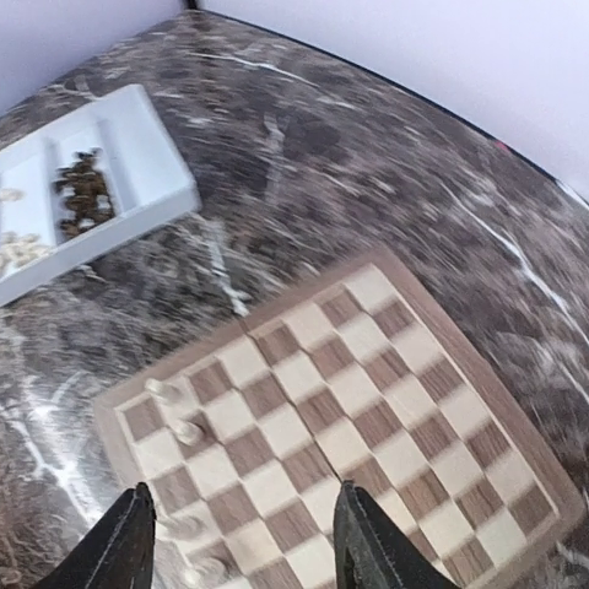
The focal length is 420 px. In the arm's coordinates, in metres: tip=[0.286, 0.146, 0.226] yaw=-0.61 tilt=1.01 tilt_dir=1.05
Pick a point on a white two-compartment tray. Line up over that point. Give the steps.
White two-compartment tray: pixel (151, 184)
Where the gripper would land: (282, 521)
Offset right in the image ≈ -0.137 m
Offset up in the image ≈ 0.353 m
Image right, in the arm's axes = (cos(yaw), sin(yaw)) = (cos(-0.61), sin(-0.61)) = (0.820, -0.573)
Image up, in the arm's axes = (-sin(yaw), cos(yaw)) = (0.573, 0.820)
Move = offset right × image right + offset up × image up = -0.137 × (0.820, -0.573) + 0.353 × (0.573, 0.820) = (0.090, 0.368) m
Target = tip + move = (0.286, 0.146) + (0.090, 0.368) = (0.376, 0.514) m
Length of the move = √(0.090² + 0.368²) = 0.379 m
Already lined up (within 0.02 m)? 0.379 ≥ 0.02, so no
